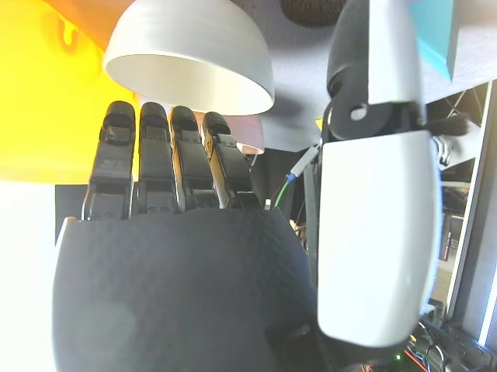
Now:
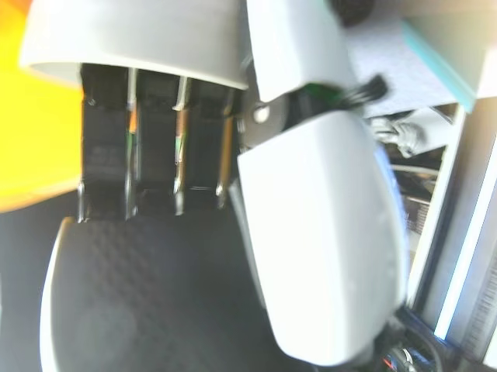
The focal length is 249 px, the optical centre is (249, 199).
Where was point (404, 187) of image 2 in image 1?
[446, 205]
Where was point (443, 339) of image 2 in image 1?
[484, 346]
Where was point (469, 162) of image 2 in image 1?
out of view
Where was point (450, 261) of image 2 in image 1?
[485, 262]
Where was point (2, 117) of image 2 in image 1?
[75, 114]
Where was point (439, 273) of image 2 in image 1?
[474, 276]
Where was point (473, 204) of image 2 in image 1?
out of view
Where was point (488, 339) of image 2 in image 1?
out of view
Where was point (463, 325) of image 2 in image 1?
out of view
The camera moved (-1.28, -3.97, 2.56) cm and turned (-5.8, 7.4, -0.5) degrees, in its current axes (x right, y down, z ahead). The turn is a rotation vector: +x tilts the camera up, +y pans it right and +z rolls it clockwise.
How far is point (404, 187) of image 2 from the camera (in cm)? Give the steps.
Match in image 1: (446, 205)
Lens distortion: too large to triangulate
Estimated depth ≈ 190.2 cm
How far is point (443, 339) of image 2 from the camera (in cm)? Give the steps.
Match in image 1: (484, 346)
Lens distortion: too large to triangulate
Estimated depth ≈ 37.9 cm
